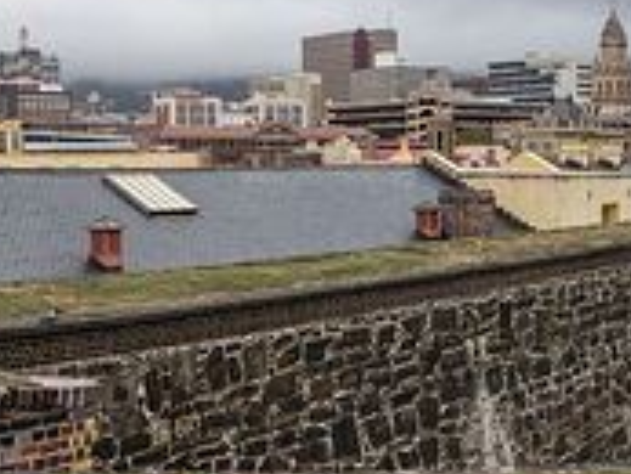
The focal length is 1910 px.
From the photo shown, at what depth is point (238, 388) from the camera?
14523mm

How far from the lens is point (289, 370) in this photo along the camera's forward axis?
49.6ft

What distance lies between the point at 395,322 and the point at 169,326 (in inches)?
131

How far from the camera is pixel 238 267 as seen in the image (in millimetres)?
18858

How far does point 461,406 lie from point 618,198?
20.9 meters

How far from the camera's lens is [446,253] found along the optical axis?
2084cm

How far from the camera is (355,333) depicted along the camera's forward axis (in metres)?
16.1

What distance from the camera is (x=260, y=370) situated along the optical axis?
14.8m

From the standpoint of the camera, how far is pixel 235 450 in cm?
1431

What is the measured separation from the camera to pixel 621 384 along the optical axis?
2126 cm

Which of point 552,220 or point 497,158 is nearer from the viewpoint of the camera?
point 552,220

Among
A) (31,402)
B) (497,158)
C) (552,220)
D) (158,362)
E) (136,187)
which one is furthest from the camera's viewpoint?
(497,158)

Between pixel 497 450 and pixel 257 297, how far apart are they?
13.8 ft

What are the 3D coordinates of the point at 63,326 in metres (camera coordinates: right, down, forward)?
(-1.67, 0.60, 13.15)

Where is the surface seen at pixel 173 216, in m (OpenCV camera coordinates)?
(-2.11, -0.30, 29.19)

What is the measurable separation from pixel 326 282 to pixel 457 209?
13.9 meters

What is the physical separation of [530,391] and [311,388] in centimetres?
428

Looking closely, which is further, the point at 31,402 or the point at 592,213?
the point at 592,213

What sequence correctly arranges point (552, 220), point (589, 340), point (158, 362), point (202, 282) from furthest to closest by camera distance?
point (552, 220)
point (589, 340)
point (202, 282)
point (158, 362)

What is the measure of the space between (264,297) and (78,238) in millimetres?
12313

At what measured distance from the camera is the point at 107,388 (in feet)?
43.2

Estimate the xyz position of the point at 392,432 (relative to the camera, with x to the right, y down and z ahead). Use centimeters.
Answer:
(66, 167, 1643)

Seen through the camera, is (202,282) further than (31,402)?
Yes
